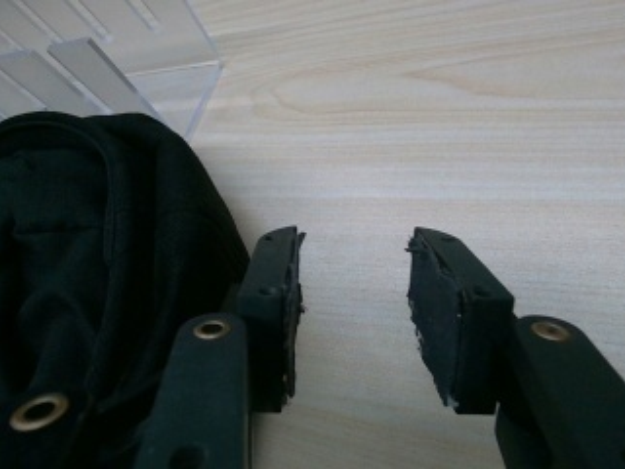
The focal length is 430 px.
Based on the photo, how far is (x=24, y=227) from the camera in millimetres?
141

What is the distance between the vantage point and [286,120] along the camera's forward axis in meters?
0.213

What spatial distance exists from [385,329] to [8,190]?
141 mm

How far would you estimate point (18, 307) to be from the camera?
13.4 cm

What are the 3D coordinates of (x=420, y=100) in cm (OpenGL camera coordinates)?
(4.9, 6.0, -19.0)

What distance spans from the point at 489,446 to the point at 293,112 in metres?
0.165

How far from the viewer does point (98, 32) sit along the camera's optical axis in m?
0.255

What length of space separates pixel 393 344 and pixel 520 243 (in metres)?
0.056

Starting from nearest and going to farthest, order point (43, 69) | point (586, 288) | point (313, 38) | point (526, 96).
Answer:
point (586, 288)
point (526, 96)
point (43, 69)
point (313, 38)

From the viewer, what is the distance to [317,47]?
0.764 ft

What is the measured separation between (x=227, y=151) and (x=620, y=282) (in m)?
0.173

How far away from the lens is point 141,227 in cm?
13.4

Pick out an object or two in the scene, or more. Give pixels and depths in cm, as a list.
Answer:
- black cap (51, 284): 13.3 cm

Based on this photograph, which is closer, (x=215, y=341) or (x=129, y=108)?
(x=215, y=341)

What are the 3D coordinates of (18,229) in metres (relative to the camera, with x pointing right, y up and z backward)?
(-0.097, 0.002, -0.141)

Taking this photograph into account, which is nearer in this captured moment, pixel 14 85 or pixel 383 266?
pixel 383 266

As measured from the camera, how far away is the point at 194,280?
12.8 cm

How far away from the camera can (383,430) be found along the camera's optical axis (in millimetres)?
131
